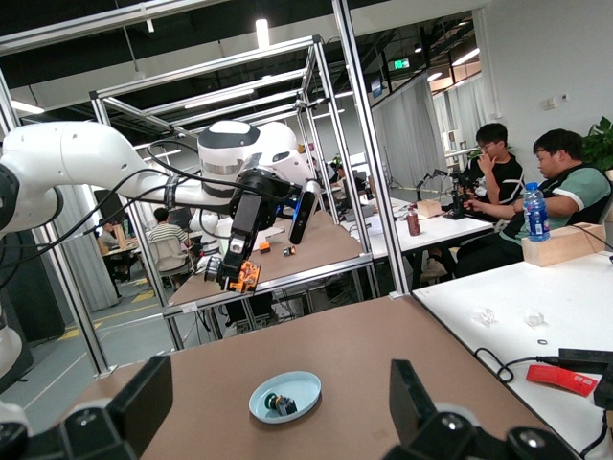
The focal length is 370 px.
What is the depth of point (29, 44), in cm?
119.0
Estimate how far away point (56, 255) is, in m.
1.249
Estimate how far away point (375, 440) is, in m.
0.727
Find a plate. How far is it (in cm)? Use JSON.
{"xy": [301, 385], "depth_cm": 95.8}
